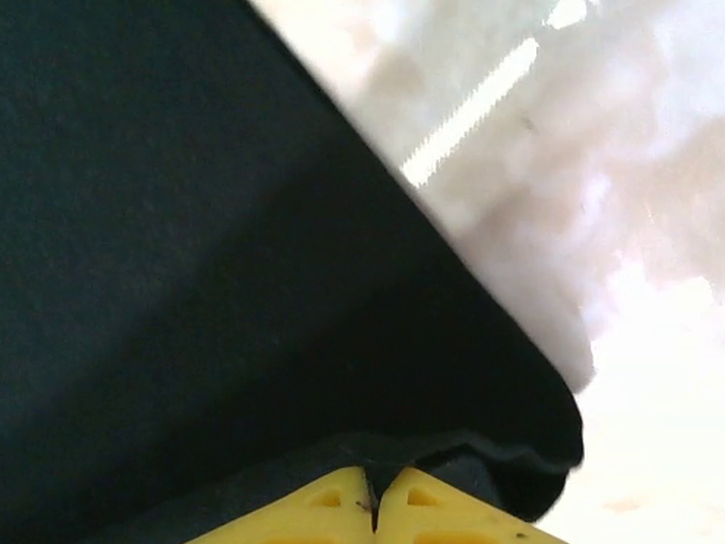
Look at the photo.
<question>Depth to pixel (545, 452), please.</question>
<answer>I'd say 17.0 cm.</answer>
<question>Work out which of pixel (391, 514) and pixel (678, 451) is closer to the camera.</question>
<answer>It's pixel (391, 514).</answer>
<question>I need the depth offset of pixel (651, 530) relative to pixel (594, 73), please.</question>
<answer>Around 5.1 cm deeper.</answer>
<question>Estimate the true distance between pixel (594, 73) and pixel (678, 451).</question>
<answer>Best guess: 10.6 cm.</answer>
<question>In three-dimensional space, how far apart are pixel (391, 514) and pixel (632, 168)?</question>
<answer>Best guess: 9.6 cm.</answer>
